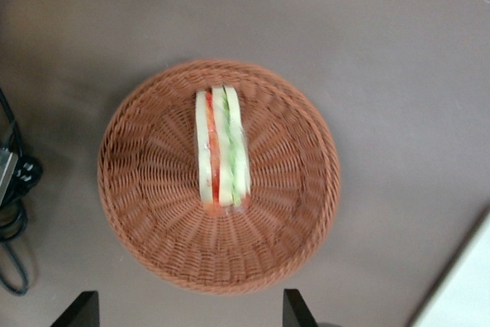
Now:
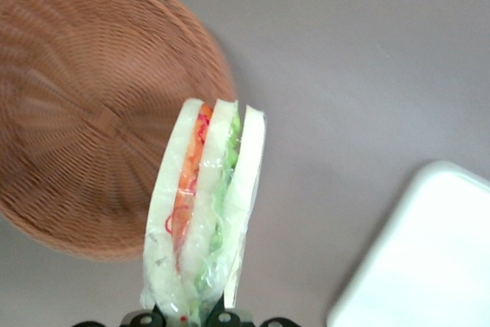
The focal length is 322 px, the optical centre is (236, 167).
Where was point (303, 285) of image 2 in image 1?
[384, 306]
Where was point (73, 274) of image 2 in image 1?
[184, 302]
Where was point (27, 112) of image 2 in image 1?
[150, 173]
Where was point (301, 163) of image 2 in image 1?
[384, 206]
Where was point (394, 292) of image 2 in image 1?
[467, 312]
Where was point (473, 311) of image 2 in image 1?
out of view
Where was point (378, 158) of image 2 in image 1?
[453, 199]
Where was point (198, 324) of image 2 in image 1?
moved
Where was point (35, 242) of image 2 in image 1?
[151, 276]
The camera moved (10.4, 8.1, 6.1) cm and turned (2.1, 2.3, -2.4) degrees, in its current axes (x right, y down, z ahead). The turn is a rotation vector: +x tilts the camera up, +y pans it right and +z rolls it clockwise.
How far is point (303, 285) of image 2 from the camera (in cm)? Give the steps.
In image 1: (384, 306)
Lens distortion: small
Corrected for the turn = (384, 306) rotated by (-2.1, -2.3, 2.4) degrees = (365, 324)
Disparity in x = 365 - 303 = 62 px
Pixels from centre = 365 - 236 = 129 px
Depth = (focal length * move right - pixels from centre * move ahead) / disparity = (322 * 10.4 - 129 * 6.1) / 62 = (3348.8 - 786.9) / 62 = 2561.9 / 62 = 41.3 cm
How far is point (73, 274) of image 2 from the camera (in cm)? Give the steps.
In image 1: (184, 302)
Lens distortion: small
Corrected for the turn = (184, 302) rotated by (-2.1, -2.3, 2.4) degrees = (164, 315)
Disparity in x = 164 - 73 = 91 px
Pixels from centre = 164 - 236 = -72 px
Depth = (focal length * move right - pixels from centre * move ahead) / disparity = (322 * 10.4 - (-72) * 6.1) / 91 = (3348.8 - (-439.2)) / 91 = 3788 / 91 = 41.6 cm
